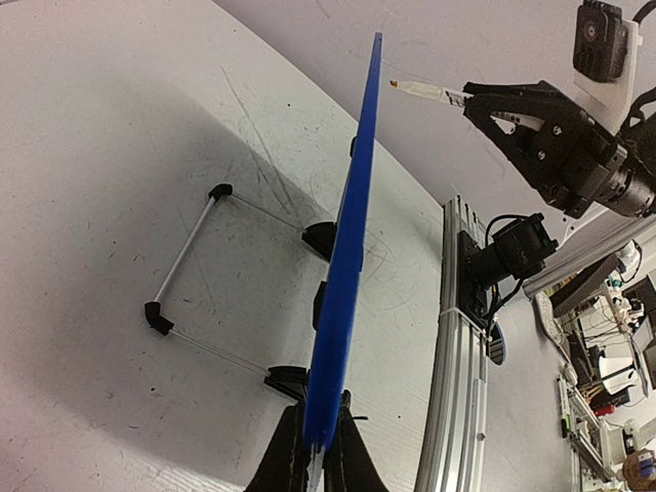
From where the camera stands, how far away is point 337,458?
0.217ft

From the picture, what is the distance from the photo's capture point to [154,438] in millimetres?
183

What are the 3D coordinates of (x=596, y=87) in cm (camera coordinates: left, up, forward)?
(-18.8, 10.3, 16.9)

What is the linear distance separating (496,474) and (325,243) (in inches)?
15.62

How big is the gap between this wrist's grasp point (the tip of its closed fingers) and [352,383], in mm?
232

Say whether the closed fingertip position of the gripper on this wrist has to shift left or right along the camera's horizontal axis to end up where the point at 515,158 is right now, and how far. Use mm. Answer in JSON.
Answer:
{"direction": "right", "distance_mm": 133}

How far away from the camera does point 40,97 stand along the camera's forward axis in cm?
23.8

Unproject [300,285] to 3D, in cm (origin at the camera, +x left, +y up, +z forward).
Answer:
(1.8, -4.4, 33.2)

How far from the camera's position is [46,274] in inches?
7.39

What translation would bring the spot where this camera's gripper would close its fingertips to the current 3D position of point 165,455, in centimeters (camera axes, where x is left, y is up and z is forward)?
(10.0, -8.8, 8.7)

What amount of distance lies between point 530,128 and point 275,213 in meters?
0.253

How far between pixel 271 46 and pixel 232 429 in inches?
23.95

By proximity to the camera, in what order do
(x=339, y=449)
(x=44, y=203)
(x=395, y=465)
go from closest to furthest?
(x=339, y=449)
(x=44, y=203)
(x=395, y=465)

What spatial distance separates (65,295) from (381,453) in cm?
29.7

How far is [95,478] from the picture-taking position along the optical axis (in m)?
0.145

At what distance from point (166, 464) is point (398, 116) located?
631 mm

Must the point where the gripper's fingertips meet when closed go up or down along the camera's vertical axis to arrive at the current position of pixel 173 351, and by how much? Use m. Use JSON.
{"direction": "down", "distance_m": 0.027}

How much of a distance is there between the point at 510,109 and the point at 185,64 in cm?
39.0

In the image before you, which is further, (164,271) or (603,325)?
(603,325)

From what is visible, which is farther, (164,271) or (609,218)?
(609,218)

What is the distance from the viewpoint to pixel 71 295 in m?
0.194

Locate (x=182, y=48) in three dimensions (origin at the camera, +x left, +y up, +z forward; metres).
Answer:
(0.188, 0.264, 0.408)

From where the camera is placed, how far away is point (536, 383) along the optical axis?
57.2cm

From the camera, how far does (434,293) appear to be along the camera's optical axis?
481 mm

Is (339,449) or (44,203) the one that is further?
(44,203)

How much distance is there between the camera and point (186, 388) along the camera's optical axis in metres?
0.215

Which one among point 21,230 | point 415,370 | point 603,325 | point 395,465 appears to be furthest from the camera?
point 603,325
